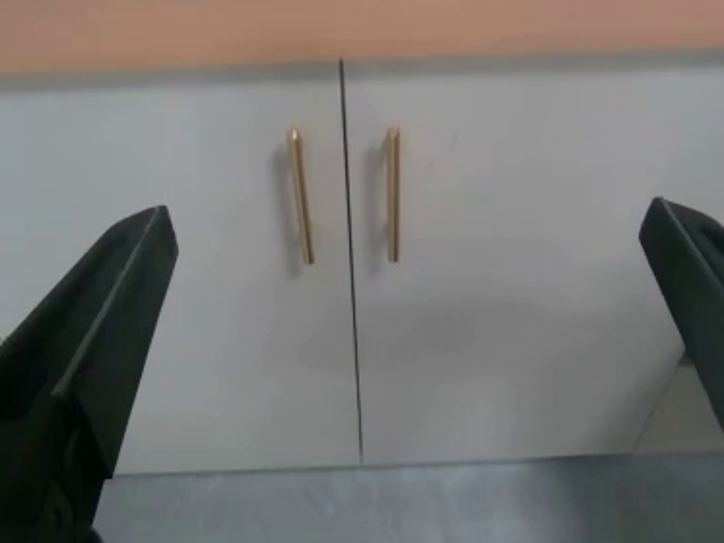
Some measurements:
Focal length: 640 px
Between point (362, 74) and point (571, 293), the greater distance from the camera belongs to point (571, 293).
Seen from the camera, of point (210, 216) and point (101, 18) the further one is point (210, 216).
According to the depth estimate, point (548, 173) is 55.5 cm from the camera.
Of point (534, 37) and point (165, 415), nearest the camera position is point (534, 37).
